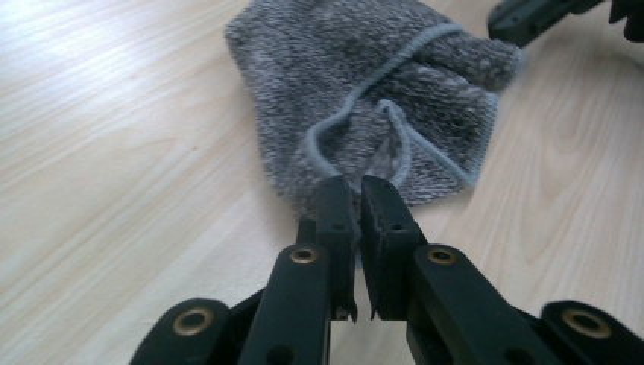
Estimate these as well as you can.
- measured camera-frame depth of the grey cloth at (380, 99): 6.6 inches
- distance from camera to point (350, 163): 6.2 inches
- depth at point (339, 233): 3.0 inches
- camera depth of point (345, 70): 6.7 inches
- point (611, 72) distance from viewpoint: 9.6 inches
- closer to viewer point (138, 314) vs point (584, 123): Point (138, 314)
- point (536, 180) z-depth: 6.9 inches
